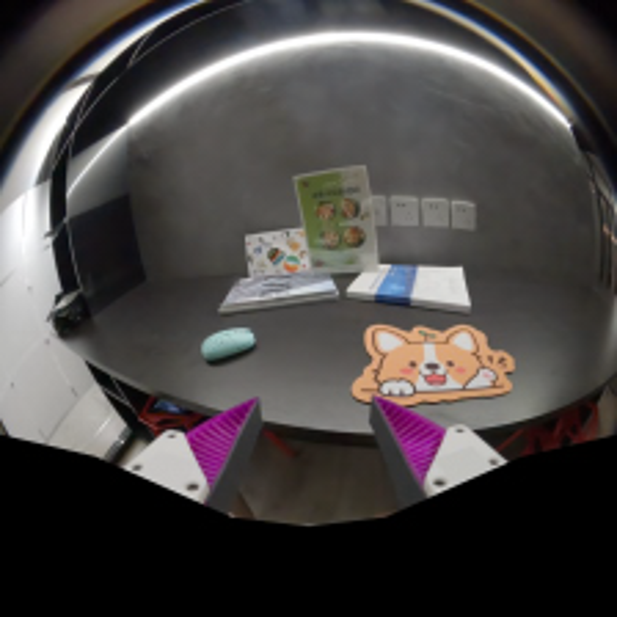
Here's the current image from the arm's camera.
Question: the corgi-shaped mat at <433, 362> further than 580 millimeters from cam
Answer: no

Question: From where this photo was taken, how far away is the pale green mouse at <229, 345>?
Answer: around 408 millimeters

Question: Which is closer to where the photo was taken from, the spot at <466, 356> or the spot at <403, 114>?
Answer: the spot at <466, 356>

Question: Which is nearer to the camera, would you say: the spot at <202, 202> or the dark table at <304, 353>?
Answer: the dark table at <304, 353>

